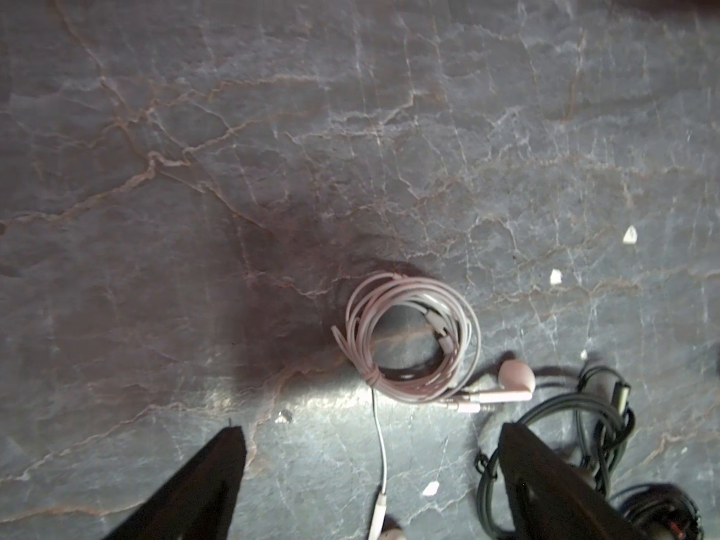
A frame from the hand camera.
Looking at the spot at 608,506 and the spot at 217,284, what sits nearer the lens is the spot at 608,506.
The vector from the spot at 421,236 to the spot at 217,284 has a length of 8.9cm.
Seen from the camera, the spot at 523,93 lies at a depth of 13.7cm.
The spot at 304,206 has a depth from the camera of 12.8cm.
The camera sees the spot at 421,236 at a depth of 13.6cm.
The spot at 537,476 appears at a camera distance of 7.4cm.
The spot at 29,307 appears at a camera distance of 11.6cm.
